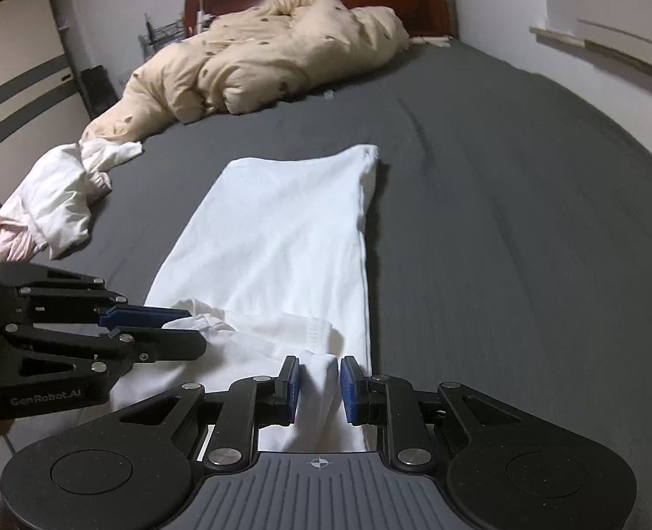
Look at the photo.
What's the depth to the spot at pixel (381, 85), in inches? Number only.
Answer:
24.5
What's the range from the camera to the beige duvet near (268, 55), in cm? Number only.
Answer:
56.6
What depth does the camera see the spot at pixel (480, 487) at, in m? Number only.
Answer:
0.042
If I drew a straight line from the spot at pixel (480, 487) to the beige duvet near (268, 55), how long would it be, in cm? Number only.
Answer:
72.2
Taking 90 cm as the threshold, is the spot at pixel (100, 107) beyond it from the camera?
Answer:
yes
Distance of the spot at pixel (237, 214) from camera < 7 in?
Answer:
no
